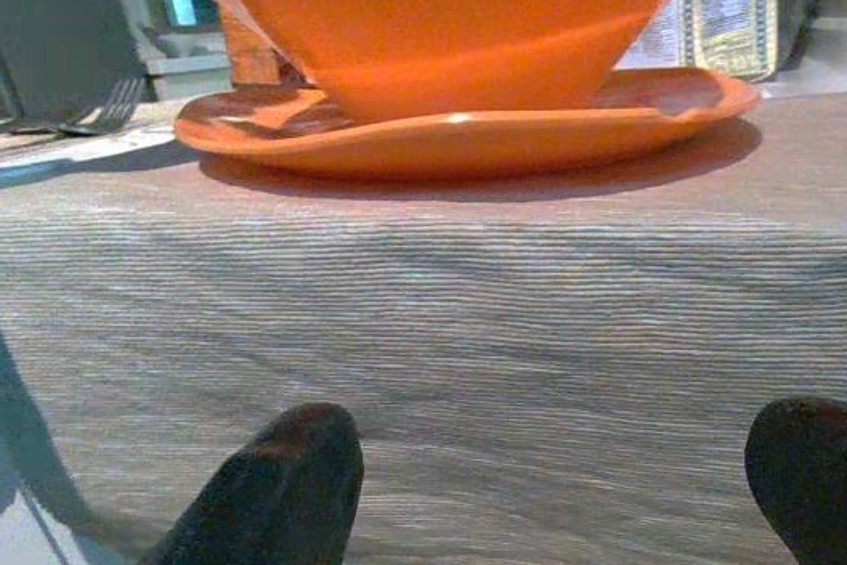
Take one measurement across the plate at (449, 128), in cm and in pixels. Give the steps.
True span ≈ 17.5 cm
Edges: (180, 141), (738, 115)
Span in the image = sqrt((738 - 180)^2 + (141 - 115)^2) = 559 px
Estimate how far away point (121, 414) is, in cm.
21.7
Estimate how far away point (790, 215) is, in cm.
14.2
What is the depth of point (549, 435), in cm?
17.9
